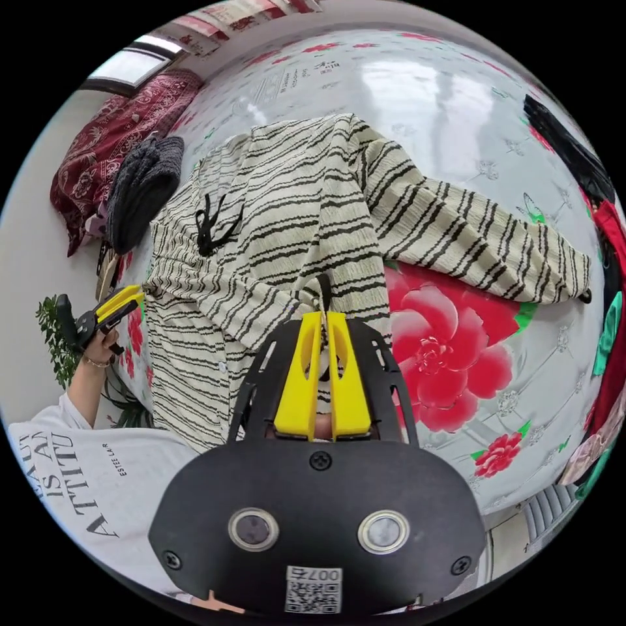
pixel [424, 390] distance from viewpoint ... 5.8 in
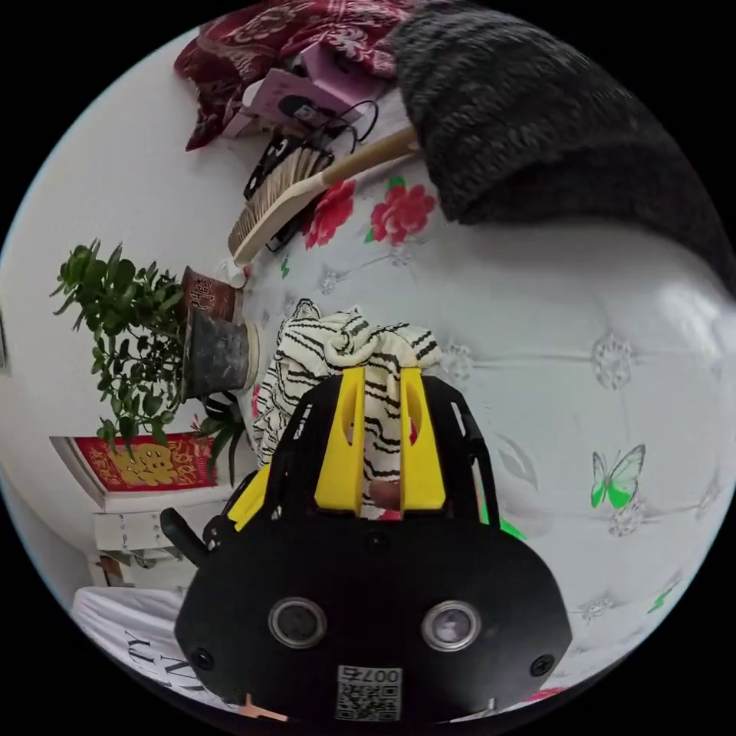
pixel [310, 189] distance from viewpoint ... 8.3 in
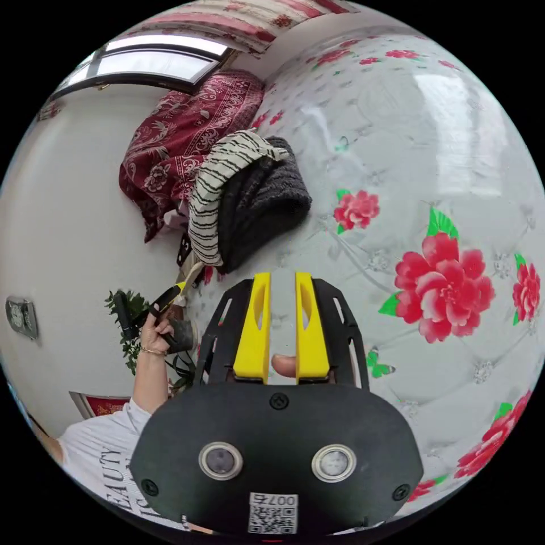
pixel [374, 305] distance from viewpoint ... 6.5 in
